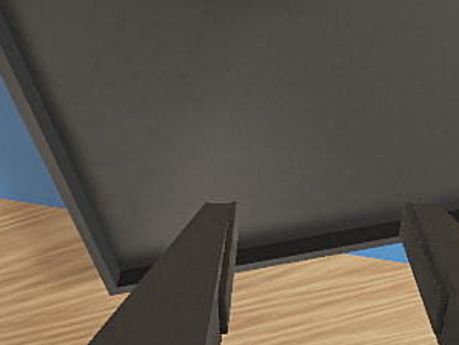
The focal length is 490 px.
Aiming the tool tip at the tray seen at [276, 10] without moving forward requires 0.01 meters left and 0.03 meters up.
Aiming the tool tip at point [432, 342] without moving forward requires 0.09 meters right and 0.20 meters down.
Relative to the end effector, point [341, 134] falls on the right.
